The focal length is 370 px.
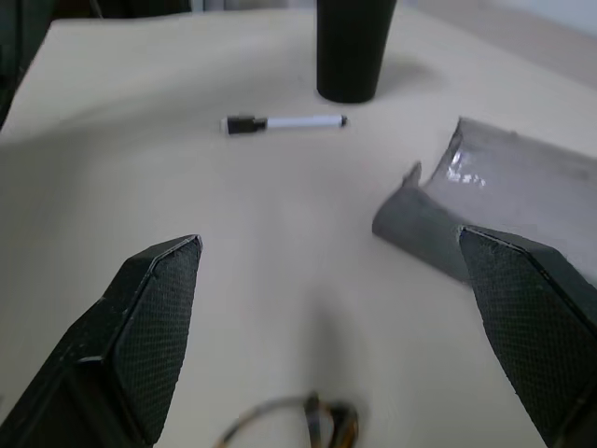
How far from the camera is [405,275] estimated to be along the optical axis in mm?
200

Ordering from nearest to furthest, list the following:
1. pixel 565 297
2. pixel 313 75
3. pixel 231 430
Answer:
pixel 565 297
pixel 231 430
pixel 313 75

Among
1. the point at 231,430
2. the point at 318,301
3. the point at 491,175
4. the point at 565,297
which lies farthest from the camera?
the point at 491,175

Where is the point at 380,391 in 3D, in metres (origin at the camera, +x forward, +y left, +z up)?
(0.152, -0.036, -0.070)

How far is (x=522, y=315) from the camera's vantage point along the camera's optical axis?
73mm

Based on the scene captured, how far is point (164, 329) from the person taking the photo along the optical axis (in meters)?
0.072

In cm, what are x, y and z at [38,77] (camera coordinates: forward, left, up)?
(39.0, 27.3, 15.6)

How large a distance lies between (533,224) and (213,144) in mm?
235

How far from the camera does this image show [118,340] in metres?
0.057

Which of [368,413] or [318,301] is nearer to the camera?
[368,413]

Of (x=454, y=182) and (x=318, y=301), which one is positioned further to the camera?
(x=454, y=182)

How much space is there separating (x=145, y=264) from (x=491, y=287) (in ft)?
0.250

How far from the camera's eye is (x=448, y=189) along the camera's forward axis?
25.6cm

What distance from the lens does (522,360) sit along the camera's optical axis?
73 mm

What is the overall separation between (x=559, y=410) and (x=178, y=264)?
0.078 meters

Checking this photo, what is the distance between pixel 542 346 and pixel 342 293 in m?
0.125

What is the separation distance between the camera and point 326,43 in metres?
0.322

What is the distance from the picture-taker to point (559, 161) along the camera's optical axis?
9.14 inches

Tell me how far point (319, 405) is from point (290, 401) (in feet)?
0.039

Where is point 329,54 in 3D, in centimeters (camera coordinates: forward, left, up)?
(32.8, -3.2, 15.1)

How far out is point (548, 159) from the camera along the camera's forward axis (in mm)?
235

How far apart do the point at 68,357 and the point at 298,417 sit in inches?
4.41

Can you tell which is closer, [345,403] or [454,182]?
[345,403]
